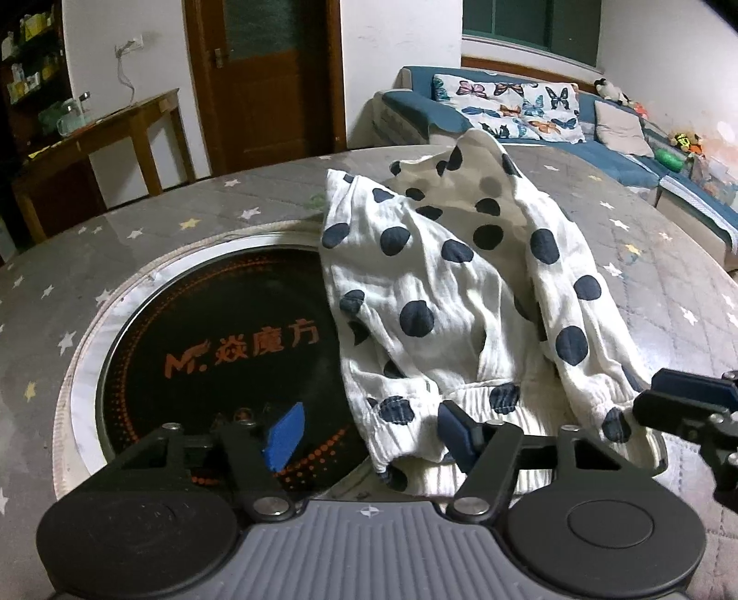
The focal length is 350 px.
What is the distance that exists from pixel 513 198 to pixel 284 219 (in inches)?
8.83

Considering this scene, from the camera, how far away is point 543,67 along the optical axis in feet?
6.713

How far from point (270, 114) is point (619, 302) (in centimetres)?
230.8

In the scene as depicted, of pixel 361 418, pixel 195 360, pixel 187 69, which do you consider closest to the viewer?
pixel 361 418

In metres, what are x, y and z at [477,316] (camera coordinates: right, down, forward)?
(0.057, -0.004, 0.180)

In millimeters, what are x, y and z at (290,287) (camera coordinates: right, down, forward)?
(-63, -29, 262)

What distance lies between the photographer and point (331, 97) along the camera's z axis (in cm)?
173.8

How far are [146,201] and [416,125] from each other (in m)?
1.237

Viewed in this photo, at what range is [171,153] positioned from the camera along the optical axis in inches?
65.59

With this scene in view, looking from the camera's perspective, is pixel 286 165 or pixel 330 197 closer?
pixel 330 197

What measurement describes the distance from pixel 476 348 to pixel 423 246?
2.71 inches

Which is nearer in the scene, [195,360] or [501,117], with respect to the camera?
[195,360]

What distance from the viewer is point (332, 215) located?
24.2 centimetres

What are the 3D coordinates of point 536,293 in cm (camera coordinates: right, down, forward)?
(9.0, -1.7, 17.2)

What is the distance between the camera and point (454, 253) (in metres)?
0.194

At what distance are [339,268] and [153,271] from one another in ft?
0.651

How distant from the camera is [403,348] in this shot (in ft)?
0.618

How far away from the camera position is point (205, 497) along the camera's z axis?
6.0cm

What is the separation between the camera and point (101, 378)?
0.198 meters

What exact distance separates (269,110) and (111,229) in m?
1.991

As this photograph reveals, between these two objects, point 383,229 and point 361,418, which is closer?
point 361,418

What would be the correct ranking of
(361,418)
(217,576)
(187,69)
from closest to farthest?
1. (217,576)
2. (361,418)
3. (187,69)

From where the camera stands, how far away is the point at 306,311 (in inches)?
9.52
